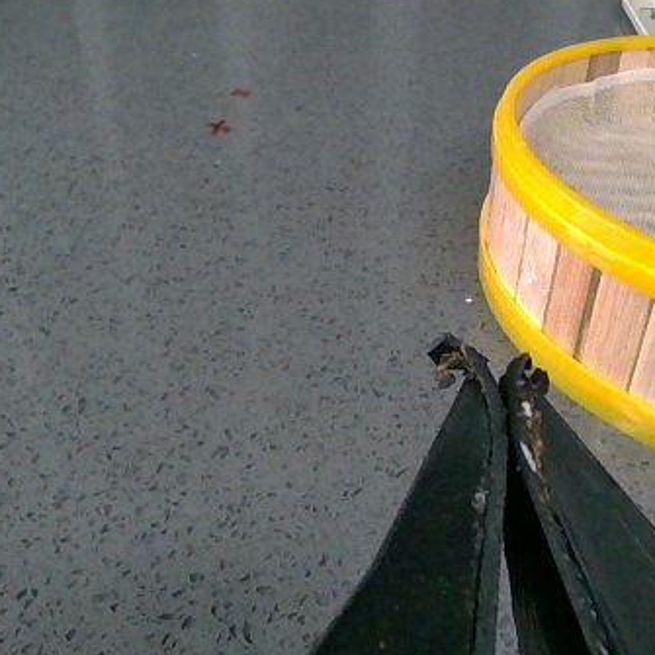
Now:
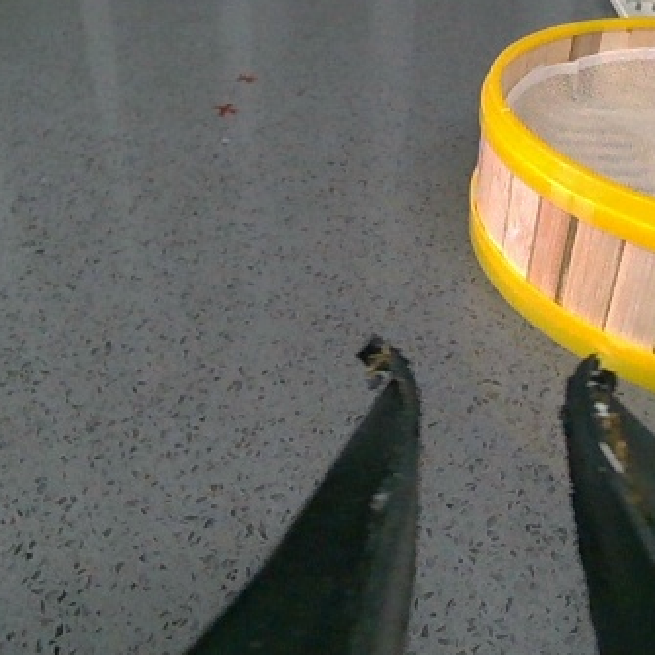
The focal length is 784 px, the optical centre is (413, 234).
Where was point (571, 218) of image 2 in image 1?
[594, 269]
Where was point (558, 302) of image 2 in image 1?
[576, 357]
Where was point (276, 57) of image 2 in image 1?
[274, 69]
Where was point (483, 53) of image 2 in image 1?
[492, 66]
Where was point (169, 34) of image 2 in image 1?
[162, 42]
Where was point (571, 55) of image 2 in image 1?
[588, 76]
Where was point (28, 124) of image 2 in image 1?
[8, 142]
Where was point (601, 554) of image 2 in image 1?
on the gripper
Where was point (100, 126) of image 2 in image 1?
[85, 144]
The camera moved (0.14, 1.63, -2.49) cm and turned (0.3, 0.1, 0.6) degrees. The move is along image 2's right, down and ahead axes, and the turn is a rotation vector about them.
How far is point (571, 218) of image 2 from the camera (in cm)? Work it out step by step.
Same point in image 1: (594, 269)
Lens distortion: small
Without the rotation = (594, 269) rotated by (-0.3, -0.1, -0.6) degrees = (593, 271)
Shift in y = 271 - 218 = 53 px
Pixels from centre = 271 - 234 = 37 px
Depth = (focal length · move down - pixels from centre · move ahead) / shift = (784 · 1.63 - 37 · (-2.49)) / 53 = (1277.92 - (-92.13)) / 53 = 1370.05 / 53 = 25.8 cm
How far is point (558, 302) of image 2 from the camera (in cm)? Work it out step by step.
Same point in image 1: (576, 357)
Lens distortion: small
Without the rotation = (576, 357) rotated by (-0.3, -0.1, -0.6) degrees = (576, 359)
Shift in y = 359 - 302 = 57 px
Pixels from centre = 359 - 234 = 125 px
Depth = (focal length · move down - pixels from centre · move ahead) / shift = (784 · 1.63 - 125 · (-2.49)) / 57 = (1277.92 - (-311.25)) / 57 = 1589.17 / 57 = 27.9 cm
